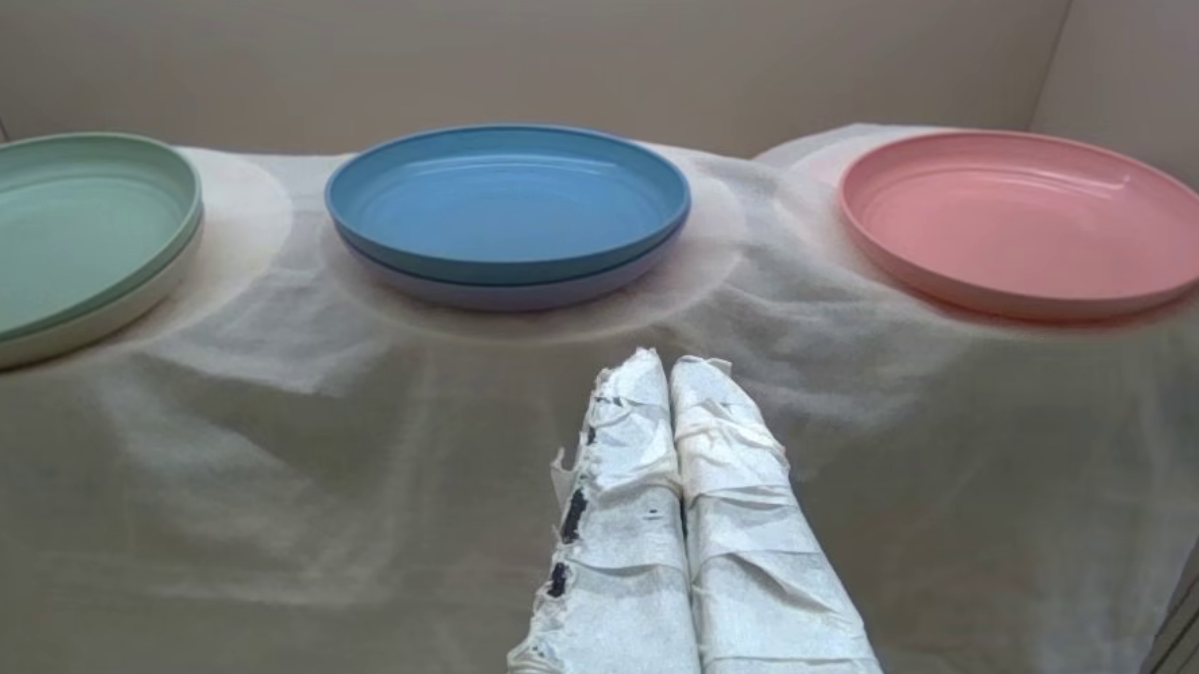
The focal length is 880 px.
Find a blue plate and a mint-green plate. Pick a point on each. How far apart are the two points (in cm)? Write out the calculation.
Blue plate: pixel (481, 204), depth ≈ 49.2 cm
Mint-green plate: pixel (2, 242), depth ≈ 46.2 cm
Offset in the image plane ≈ 25.3 cm
Depth offset = 49.2 - 46.2 = 3.0 cm
Total distance = √(offset in the image plane² + depth offset²) = √(25.3² + 3.0²) = 25.5 cm
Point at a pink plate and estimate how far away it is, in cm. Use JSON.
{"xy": [1033, 228], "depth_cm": 49.7}
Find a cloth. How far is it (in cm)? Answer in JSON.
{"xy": [176, 546], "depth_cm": 40.8}
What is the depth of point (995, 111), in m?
0.697
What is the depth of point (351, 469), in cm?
41.7
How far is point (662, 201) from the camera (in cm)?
49.0
